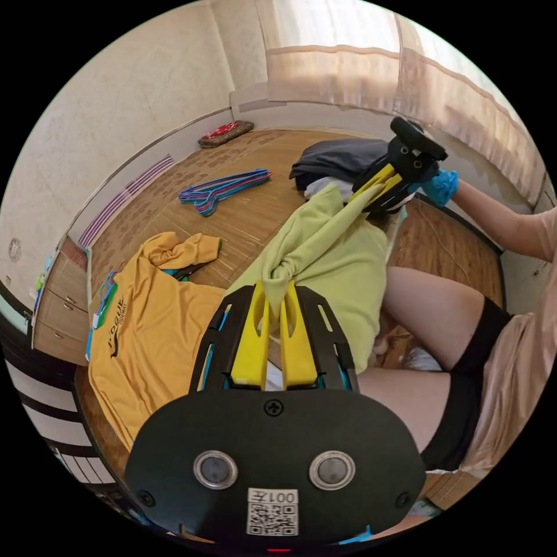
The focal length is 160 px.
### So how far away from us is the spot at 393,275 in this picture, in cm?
34.0 cm

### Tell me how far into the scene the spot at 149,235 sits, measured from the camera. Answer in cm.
63.2 cm

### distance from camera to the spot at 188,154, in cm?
128.9 cm

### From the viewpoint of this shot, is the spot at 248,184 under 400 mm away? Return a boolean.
false

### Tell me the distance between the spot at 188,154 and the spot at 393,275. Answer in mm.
2114 mm

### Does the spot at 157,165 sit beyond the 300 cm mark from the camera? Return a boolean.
false

